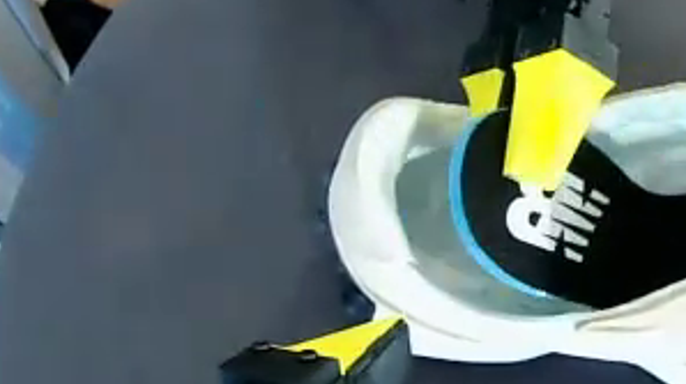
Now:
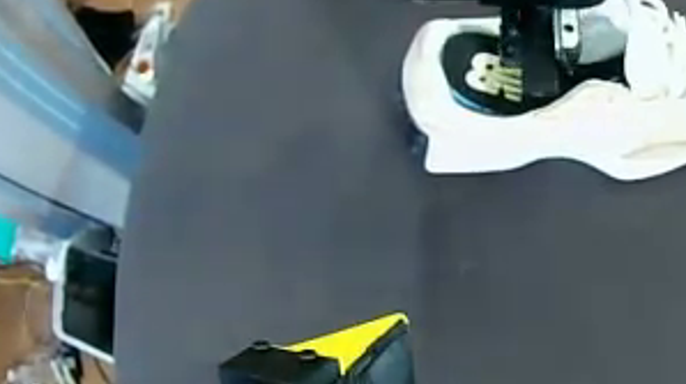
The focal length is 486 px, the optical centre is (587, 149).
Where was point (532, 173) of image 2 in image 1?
[552, 371]
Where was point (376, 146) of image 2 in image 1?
[305, 284]
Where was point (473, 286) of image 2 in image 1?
out of view
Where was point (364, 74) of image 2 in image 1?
[306, 164]
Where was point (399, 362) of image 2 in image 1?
on the gripper
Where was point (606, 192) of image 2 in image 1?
out of view
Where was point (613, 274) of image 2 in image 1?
out of view
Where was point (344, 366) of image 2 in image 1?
on the gripper
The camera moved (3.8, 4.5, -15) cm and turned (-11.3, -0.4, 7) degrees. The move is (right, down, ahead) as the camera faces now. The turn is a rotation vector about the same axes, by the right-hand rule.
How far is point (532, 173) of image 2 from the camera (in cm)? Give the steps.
In image 1: (552, 371)
Lens distortion: too large to triangulate
Depth by eye ≈ 38.4 cm
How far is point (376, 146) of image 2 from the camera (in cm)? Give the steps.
In image 1: (305, 284)
Lens distortion: too large to triangulate
Depth by eye ≈ 36.8 cm
